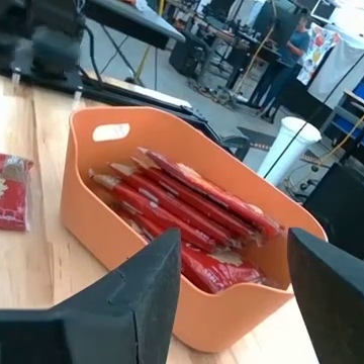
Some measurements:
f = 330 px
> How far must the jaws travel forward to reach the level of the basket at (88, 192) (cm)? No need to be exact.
18
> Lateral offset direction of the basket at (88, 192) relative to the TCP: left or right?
left
